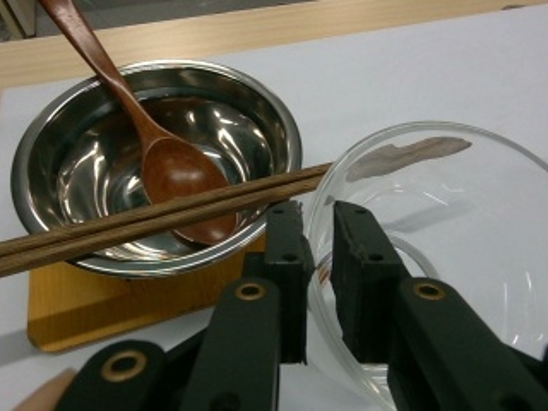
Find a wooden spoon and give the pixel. x=153, y=154
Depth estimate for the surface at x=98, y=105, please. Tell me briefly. Depth: 8.2 inches.
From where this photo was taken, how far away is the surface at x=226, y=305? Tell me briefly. The camera is 2.6 inches from the surface at x=226, y=305.
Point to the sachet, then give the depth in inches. I can't tell, because I don't see any sachet.
